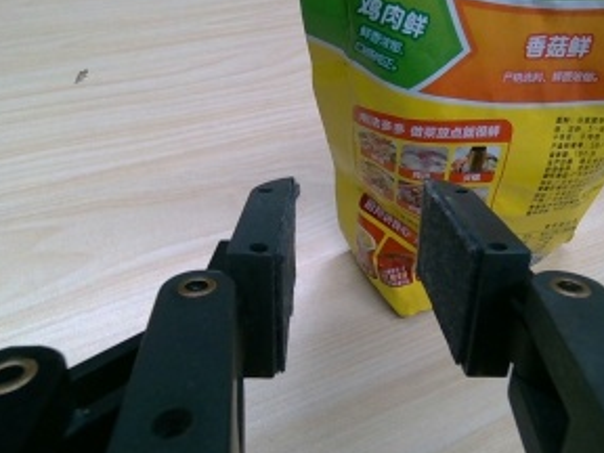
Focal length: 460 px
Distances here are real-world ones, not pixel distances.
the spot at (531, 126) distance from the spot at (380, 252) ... 0.072 metres.
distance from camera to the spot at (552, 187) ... 0.150 metres.
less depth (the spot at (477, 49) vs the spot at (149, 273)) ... The spot at (477, 49).
